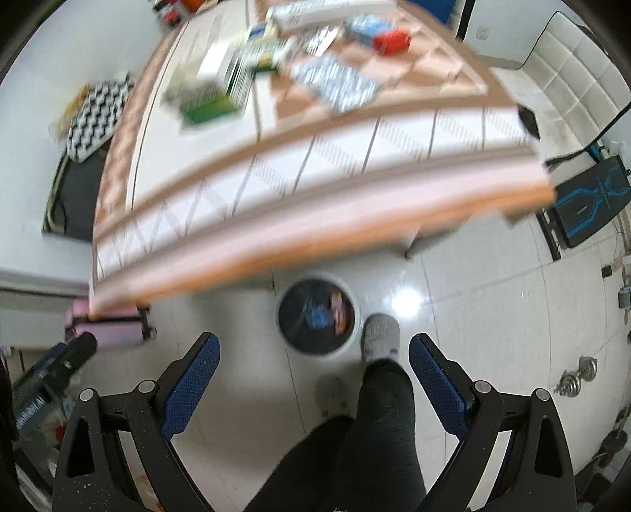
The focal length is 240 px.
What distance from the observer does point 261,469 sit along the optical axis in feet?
2.77

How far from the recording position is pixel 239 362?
0.93m

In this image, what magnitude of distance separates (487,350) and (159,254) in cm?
104.0

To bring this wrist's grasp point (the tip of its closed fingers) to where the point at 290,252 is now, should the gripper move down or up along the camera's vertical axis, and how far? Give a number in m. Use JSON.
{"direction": "up", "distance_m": 0.049}

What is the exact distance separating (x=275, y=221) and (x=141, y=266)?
0.18m

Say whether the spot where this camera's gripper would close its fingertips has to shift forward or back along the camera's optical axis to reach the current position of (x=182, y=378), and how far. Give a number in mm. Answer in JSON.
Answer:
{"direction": "back", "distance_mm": 56}

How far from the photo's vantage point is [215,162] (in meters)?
0.22

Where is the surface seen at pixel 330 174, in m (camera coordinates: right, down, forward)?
(0.014, -0.077, 0.191)

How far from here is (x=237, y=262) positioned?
20.2 cm

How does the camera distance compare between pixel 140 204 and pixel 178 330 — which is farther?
pixel 178 330

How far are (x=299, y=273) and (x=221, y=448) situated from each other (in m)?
0.96

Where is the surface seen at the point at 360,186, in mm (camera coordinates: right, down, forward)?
(38, -65, 184)

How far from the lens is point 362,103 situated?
191mm

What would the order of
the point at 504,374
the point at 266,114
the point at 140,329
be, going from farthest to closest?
the point at 140,329 → the point at 504,374 → the point at 266,114

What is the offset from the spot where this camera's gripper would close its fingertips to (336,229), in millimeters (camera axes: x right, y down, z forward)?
(17, -66, 56)

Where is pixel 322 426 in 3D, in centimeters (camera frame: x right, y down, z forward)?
(2.9, 49.8, 64.6)

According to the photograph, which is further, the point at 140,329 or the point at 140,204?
the point at 140,329

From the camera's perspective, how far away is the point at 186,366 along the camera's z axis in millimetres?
80

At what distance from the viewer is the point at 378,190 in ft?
0.59

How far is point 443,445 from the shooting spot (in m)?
0.71

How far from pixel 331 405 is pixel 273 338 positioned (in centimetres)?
35.1

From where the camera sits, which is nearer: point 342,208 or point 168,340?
point 342,208

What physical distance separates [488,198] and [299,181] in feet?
0.53

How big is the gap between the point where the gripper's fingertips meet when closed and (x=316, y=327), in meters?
0.62

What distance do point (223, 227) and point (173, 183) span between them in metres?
0.10

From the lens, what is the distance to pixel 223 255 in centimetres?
20.6

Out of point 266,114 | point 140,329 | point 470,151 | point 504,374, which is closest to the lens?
point 470,151
